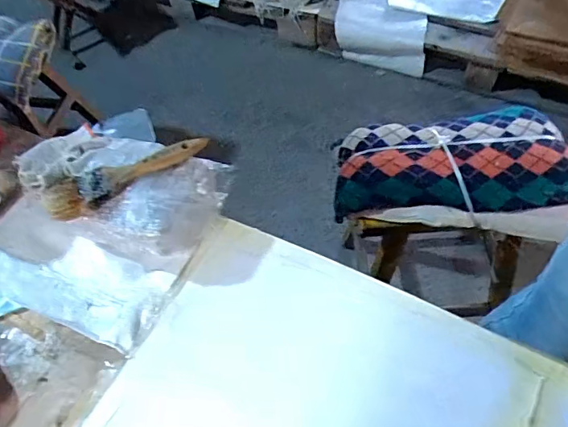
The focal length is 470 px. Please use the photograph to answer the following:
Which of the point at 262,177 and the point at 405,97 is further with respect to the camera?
the point at 405,97

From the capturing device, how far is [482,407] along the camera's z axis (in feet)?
1.408

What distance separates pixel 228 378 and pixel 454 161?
522 millimetres

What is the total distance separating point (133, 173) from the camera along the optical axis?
1.661ft

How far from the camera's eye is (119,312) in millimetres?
497

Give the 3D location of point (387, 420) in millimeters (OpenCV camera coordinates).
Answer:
(95, 189, 432)

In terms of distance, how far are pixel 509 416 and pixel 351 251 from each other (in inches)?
30.76

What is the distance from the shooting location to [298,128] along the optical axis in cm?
143.9

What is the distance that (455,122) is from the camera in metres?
0.840

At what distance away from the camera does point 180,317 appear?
1.610ft

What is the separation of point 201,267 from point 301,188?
79.6cm

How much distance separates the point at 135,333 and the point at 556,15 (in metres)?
1.287

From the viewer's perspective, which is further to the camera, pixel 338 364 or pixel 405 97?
pixel 405 97

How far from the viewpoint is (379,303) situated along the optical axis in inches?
19.15

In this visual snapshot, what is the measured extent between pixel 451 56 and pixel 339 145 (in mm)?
819

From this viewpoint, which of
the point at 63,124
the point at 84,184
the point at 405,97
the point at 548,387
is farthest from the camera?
the point at 405,97

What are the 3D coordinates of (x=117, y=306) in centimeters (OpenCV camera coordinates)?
(-17.7, 9.9, 50.2)

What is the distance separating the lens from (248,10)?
1.568 meters

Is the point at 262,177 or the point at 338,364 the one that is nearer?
the point at 338,364

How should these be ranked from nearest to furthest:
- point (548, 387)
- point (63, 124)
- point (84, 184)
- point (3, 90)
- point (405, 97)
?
point (548, 387)
point (84, 184)
point (3, 90)
point (63, 124)
point (405, 97)

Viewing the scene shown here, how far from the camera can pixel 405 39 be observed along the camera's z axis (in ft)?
4.796

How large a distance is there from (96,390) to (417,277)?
889mm

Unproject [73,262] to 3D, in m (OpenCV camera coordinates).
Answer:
(-0.238, 0.055, 0.533)
